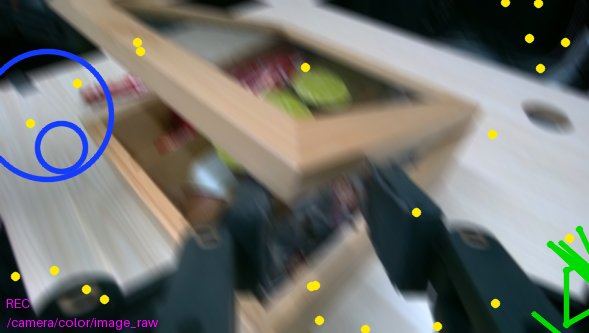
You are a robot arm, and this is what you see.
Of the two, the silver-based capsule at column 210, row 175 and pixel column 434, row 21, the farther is pixel column 434, row 21.
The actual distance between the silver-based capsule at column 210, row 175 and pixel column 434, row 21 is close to 1939 millimeters.
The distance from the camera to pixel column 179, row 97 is 109 millimeters.
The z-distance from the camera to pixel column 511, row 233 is 257 millimeters.
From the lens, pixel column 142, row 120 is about 273 millimeters away.
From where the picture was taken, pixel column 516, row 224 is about 264 millimeters away.
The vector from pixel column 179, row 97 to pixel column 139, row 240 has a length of 192 millimeters.
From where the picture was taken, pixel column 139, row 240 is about 254 millimeters away.
